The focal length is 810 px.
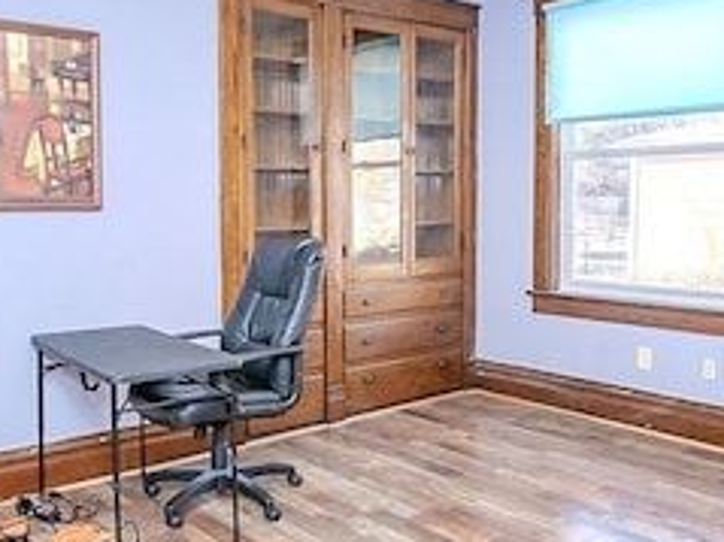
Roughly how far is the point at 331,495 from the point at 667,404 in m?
1.84

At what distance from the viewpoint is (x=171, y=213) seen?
3.73m

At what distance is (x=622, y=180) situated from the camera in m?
4.36

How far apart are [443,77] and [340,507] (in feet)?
8.80

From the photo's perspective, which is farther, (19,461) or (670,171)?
(670,171)

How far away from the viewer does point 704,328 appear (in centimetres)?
398

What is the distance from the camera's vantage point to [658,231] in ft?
13.9

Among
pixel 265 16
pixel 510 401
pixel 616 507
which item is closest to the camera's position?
pixel 616 507

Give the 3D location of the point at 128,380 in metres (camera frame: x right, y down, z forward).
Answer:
(-0.72, 0.33, 2.51)

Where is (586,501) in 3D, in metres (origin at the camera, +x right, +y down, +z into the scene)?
(0.90, 0.92, 3.32)

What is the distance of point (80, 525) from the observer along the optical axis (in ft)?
9.67

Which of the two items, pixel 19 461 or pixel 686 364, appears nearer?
pixel 19 461

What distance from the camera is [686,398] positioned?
4.08 metres

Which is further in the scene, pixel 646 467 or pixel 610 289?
pixel 610 289

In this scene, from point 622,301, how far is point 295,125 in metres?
1.95

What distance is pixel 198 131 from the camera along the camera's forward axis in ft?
12.5

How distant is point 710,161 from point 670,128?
0.89 ft

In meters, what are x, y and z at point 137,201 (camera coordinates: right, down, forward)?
(-1.01, -0.32, 3.62)

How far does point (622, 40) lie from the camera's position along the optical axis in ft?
13.7

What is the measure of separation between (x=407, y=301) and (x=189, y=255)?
4.74 ft

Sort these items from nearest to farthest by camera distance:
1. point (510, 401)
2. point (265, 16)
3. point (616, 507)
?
point (616, 507) → point (265, 16) → point (510, 401)

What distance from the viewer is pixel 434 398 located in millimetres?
4919

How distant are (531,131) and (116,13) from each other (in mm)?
2388
